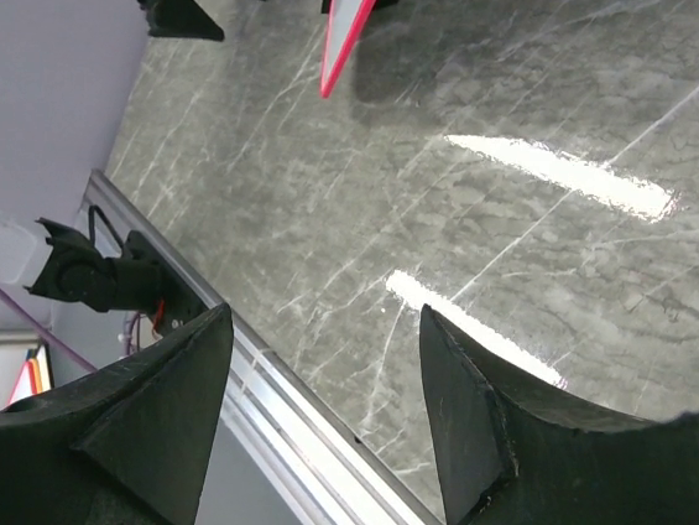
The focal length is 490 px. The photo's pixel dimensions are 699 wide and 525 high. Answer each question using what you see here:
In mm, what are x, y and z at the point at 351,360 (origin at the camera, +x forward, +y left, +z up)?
(401, -2, -81)

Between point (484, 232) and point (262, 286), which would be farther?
point (262, 286)

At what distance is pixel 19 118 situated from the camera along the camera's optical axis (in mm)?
666

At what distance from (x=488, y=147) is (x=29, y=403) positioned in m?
0.323

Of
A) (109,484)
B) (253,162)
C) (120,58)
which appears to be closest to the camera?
(109,484)

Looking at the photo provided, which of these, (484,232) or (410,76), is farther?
(410,76)

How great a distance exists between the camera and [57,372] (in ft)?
2.512

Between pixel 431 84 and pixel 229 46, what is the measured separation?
296mm

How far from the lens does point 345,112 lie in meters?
0.434

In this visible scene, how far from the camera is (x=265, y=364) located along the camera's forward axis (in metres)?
0.466

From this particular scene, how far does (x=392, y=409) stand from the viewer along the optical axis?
372mm

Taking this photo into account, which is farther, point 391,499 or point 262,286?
point 262,286

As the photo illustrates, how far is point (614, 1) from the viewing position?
300 millimetres

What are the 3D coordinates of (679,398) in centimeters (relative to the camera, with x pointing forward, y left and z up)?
(26.0, -17.6, -7.2)

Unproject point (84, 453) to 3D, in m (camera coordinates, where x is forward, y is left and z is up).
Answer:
(0.065, 0.036, -0.026)

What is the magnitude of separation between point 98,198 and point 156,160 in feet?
0.540

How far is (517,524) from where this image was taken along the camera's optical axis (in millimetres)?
69

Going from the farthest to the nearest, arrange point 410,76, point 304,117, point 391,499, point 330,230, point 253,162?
point 253,162 → point 304,117 → point 330,230 → point 410,76 → point 391,499

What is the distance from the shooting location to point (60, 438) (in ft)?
0.198

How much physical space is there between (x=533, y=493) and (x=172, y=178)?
61.9cm

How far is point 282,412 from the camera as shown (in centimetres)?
44.5

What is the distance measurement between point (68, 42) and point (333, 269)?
0.542 meters

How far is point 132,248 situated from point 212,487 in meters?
0.316
